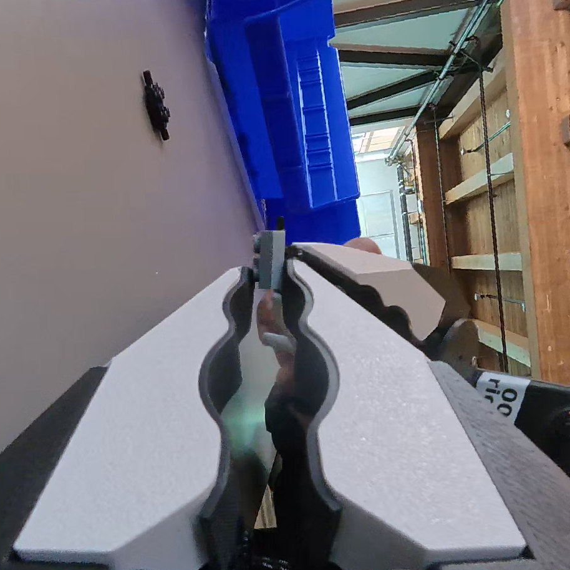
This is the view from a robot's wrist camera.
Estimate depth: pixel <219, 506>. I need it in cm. Approx. 6.8 centimetres.
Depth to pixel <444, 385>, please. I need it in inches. Approx. 3.5 inches.
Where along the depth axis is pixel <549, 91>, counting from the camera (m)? Approx. 4.950 metres.
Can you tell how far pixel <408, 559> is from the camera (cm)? Approx. 6.2 centimetres.
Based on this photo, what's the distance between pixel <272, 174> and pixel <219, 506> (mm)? Approx. 442 millimetres.
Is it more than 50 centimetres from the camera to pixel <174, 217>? No.
